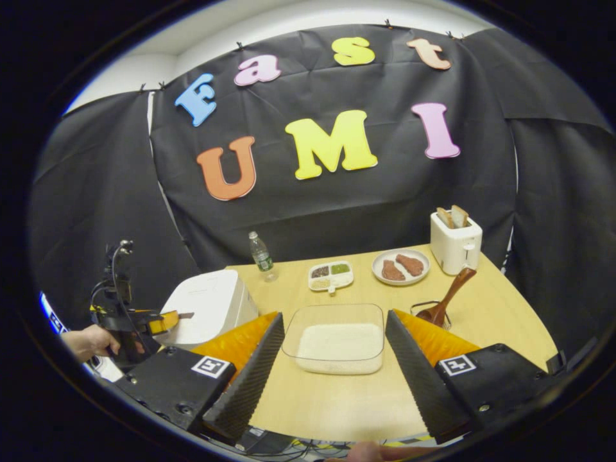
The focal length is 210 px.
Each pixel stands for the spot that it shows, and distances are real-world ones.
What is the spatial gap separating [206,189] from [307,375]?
0.95 meters

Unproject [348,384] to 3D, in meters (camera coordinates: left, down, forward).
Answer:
(-0.072, 0.366, 0.308)

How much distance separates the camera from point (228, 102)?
0.74 meters

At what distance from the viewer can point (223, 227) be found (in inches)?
37.91

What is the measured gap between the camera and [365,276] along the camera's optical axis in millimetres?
684

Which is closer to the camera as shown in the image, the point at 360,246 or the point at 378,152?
the point at 378,152

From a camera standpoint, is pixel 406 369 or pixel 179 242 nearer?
pixel 406 369

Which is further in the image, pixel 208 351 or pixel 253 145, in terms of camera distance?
pixel 253 145

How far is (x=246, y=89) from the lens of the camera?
0.73m

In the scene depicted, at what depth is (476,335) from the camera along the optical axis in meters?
0.29

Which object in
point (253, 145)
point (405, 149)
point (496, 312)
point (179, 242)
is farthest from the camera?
point (179, 242)

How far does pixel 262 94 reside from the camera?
73.8 centimetres

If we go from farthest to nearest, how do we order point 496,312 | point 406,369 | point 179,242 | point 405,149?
1. point 179,242
2. point 405,149
3. point 496,312
4. point 406,369

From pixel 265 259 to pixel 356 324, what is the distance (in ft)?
1.41

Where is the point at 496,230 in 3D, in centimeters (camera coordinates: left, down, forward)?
(-99.0, -1.0, 74.6)

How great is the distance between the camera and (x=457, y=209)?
0.57m

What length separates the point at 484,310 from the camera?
0.35 m

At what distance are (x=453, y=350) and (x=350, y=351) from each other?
412 mm

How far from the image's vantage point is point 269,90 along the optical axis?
728 millimetres

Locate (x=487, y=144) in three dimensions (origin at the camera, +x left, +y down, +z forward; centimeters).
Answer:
(-83.7, -49.0, 60.7)

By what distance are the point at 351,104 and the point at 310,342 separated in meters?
1.00

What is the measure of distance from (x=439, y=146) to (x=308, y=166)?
0.60 m

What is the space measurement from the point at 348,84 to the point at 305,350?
3.687ft
